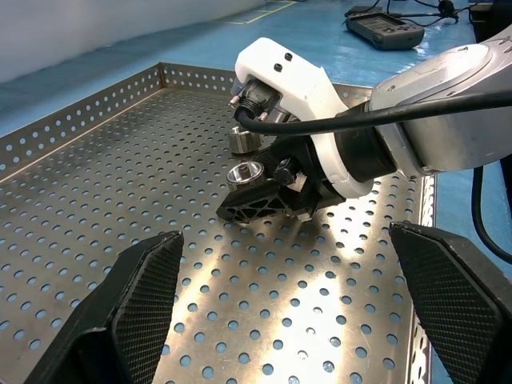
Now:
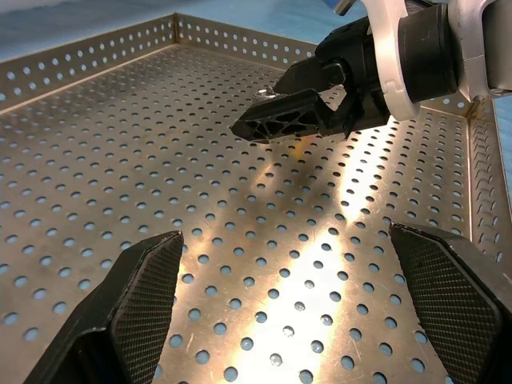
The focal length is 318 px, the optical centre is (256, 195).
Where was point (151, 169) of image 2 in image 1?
[143, 208]
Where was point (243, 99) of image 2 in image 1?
[222, 135]
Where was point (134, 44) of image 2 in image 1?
[125, 95]
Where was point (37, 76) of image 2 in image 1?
[44, 137]
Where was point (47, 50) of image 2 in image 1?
[50, 115]
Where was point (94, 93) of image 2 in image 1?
[93, 145]
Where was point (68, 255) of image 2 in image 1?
[77, 289]
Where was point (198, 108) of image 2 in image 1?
[183, 148]
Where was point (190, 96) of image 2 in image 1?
[175, 138]
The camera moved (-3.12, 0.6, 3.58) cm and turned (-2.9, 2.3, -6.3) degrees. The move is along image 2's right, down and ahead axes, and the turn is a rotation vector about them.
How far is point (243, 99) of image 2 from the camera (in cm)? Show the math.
Same point in image 1: (222, 135)
Lens distortion: small
With the camera's turn undone = (222, 135) rotated by (2.9, -2.3, 6.3) degrees = (216, 114)
Parallax in x = 216 - 243 = -27 px
Pixels from centre = 216 - 256 = -40 px
Depth = (focal length × move right - pixels from centre × move ahead) / parallax = (318 × (-3.12) - (-40) × 3.58) / (-27) = (-992.16 - (-143.2)) / (-27) = -848.96 / (-27) = 31.4 cm
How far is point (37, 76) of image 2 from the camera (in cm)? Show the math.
Same point in image 1: (44, 137)
Lens distortion: too large to triangulate
Depth by eye ≈ 29.0 cm
